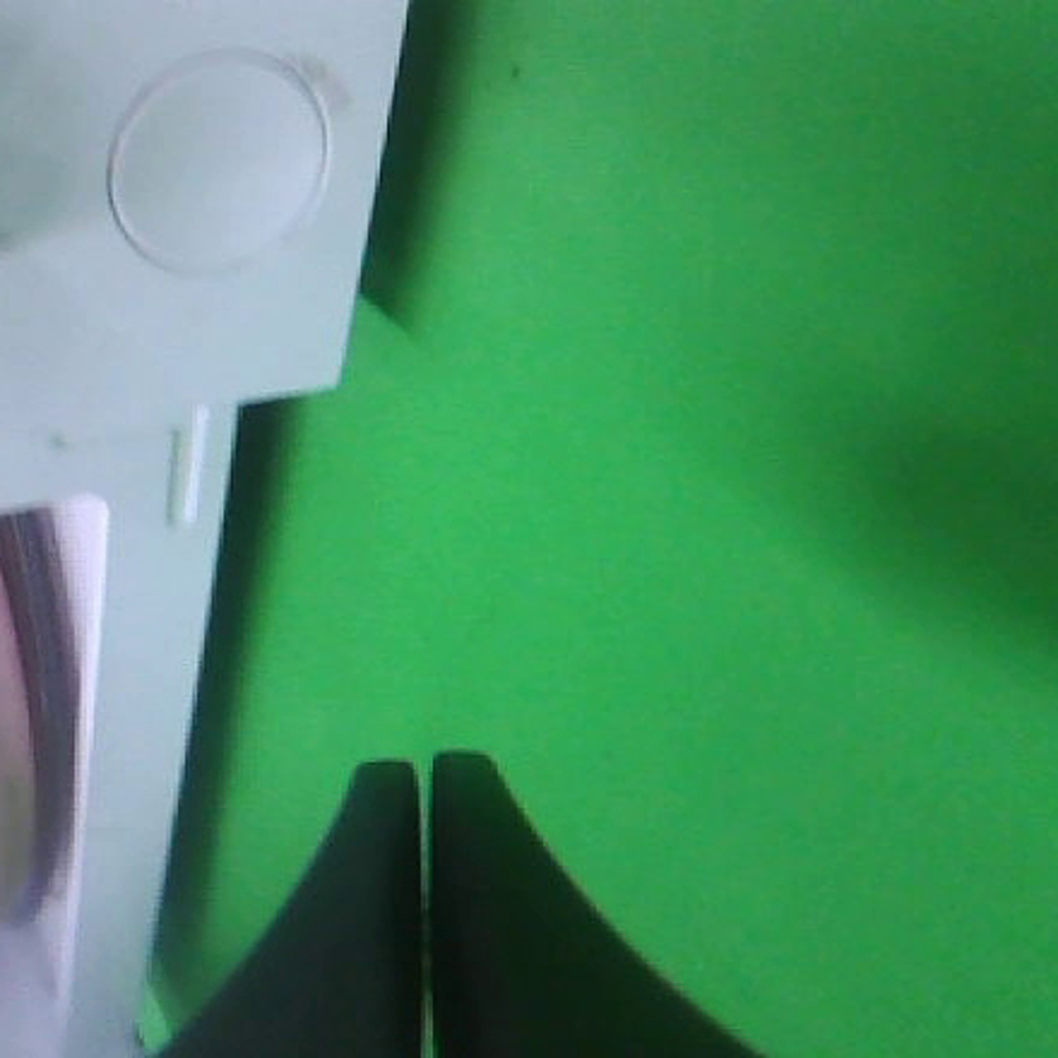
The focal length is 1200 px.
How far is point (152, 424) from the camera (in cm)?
20.0
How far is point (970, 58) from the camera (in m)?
0.129
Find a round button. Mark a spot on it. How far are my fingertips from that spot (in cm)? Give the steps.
Where the fingertips would meet: at (398, 847), depth ≈ 12.0 cm
Round button: at (220, 162), depth ≈ 17.3 cm
Ahead = object depth - fingertip depth = 17.3 - 12.0 = 5.3 cm
Right of the fingertips ≈ -2.5 cm
Down from the fingertips ≈ -8.5 cm
Straight-line distance = sqrt(ahead^2 + right^2 + down^2) = sqrt(5.3^2 + (-2.5)^2 + (-8.5)^2) = 10.3 cm
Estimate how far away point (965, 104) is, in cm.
13.1
